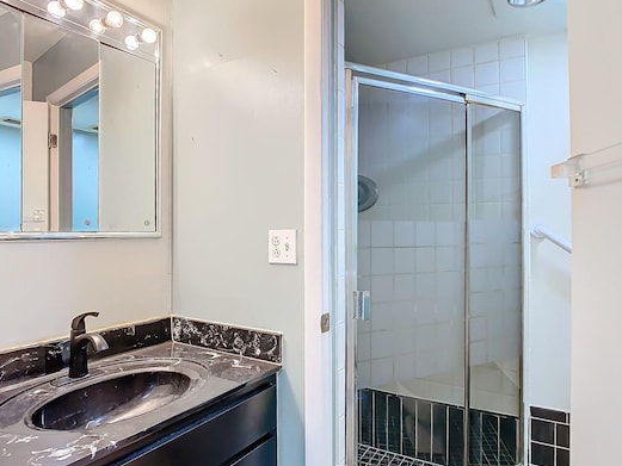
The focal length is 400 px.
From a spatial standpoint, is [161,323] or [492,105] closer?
[161,323]

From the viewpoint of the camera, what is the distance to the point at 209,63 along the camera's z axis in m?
1.47

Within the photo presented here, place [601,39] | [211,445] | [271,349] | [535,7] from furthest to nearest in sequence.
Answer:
[535,7] → [271,349] → [211,445] → [601,39]

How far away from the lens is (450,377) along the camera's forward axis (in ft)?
7.03

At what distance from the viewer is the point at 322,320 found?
1.25m

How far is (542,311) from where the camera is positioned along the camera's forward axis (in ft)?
6.81

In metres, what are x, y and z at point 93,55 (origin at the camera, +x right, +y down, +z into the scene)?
(-0.73, -0.60, 1.38)

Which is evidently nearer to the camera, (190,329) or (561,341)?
(190,329)

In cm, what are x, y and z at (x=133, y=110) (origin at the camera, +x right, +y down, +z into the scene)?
(-65, -45, 149)

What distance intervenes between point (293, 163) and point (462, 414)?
1673 mm

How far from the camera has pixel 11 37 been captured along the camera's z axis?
3.81 feet

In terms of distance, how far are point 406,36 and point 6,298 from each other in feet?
6.83

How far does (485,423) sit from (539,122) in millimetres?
1632

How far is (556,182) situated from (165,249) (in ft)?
6.34

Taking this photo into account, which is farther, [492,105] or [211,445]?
[492,105]

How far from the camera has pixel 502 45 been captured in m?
2.19

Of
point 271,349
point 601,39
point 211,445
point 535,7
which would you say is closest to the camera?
point 601,39

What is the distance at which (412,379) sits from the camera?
217 cm

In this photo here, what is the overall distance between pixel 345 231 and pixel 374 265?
1.95 feet

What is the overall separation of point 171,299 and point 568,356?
194 centimetres

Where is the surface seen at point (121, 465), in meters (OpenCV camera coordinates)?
(-0.38, 0.47, 0.79)

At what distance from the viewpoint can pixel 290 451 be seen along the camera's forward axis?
1277 millimetres

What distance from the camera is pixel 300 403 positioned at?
1.27m
